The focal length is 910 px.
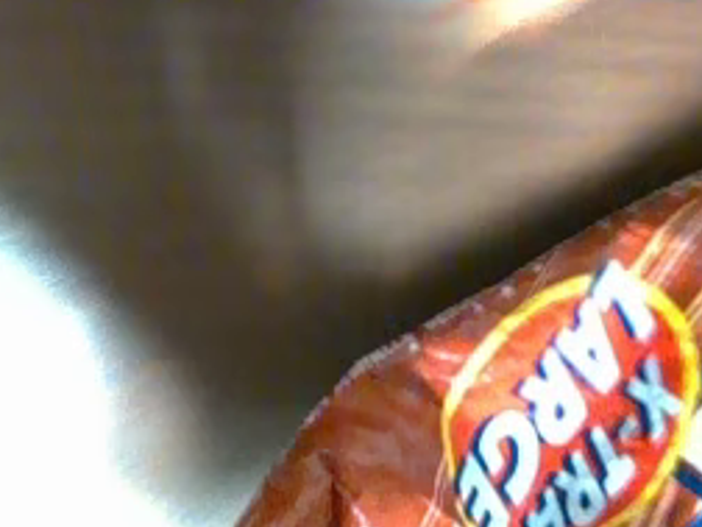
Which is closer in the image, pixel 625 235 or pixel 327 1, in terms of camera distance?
pixel 327 1

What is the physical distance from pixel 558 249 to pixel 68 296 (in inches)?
2.26

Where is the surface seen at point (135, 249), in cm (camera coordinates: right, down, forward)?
(-2.1, -0.1, 8.8)

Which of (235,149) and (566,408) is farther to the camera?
(566,408)

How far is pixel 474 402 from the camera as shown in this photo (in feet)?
0.358

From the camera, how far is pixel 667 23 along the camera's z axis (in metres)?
0.098

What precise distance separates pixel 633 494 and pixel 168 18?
0.080 meters

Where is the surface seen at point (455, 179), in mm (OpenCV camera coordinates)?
(11, -9, 98)

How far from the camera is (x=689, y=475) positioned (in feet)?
0.380

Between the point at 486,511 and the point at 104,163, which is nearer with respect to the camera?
the point at 104,163

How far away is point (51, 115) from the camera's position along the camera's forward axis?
77 millimetres

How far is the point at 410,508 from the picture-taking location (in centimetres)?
10.6

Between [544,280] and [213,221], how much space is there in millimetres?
42

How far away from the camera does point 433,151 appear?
0.311ft

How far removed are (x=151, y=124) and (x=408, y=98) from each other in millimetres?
25

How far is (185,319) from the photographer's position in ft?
0.312

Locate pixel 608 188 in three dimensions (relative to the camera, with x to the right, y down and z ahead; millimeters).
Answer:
(29, -8, 108)

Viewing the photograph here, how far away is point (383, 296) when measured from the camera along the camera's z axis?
0.105 metres

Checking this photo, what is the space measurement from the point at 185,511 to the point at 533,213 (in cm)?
5.6

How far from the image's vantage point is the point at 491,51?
0.299 feet
